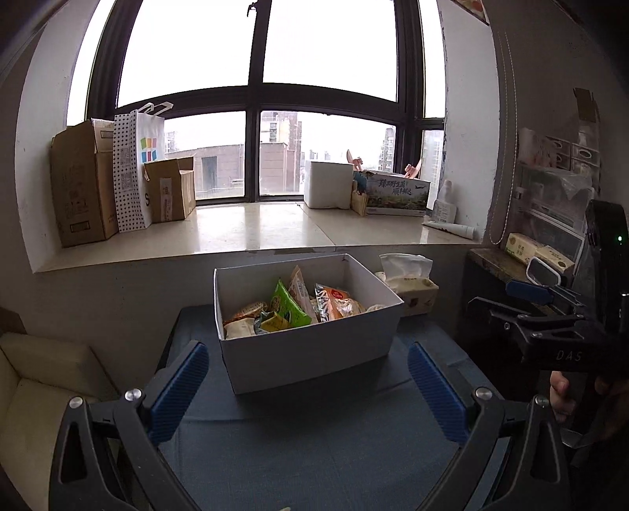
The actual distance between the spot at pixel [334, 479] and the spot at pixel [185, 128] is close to 1.17 m.
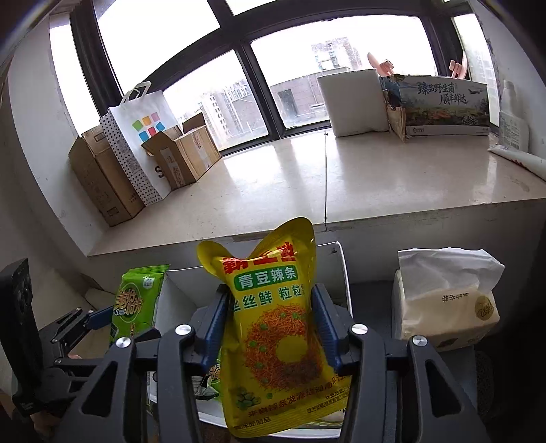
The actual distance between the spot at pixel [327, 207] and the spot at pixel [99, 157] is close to 0.74 m.
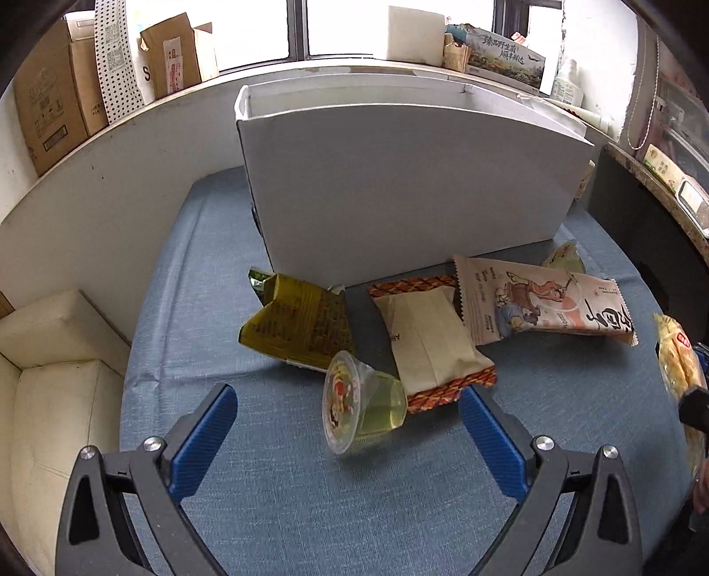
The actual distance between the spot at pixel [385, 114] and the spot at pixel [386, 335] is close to 0.12 m.
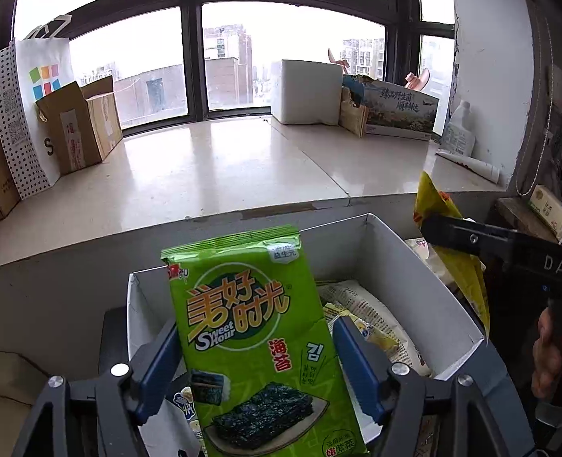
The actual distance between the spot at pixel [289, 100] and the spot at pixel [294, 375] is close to 0.61 m.
